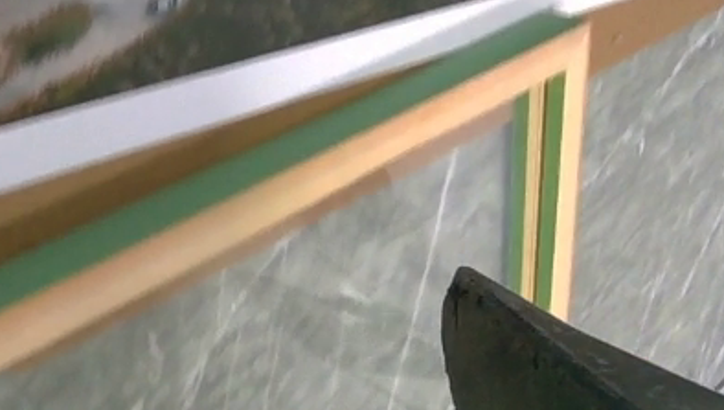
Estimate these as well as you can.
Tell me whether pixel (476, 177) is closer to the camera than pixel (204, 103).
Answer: No.
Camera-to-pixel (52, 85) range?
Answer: 0.188 m.
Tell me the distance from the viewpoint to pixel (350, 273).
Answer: 0.301 m.
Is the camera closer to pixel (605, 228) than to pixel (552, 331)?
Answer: No.
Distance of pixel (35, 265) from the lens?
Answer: 0.192 m.
